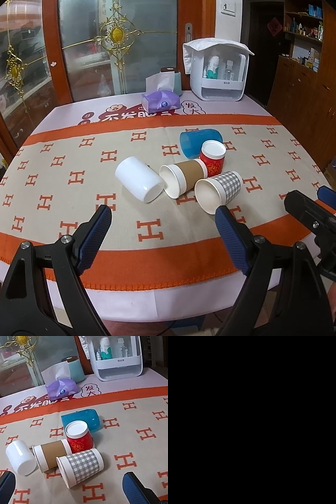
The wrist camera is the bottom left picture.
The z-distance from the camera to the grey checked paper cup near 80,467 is 27 cm.
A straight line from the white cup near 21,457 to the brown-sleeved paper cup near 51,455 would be 8 cm long.
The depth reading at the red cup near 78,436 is 32 cm.
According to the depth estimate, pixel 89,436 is 34 cm from the camera.
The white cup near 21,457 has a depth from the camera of 32 cm.
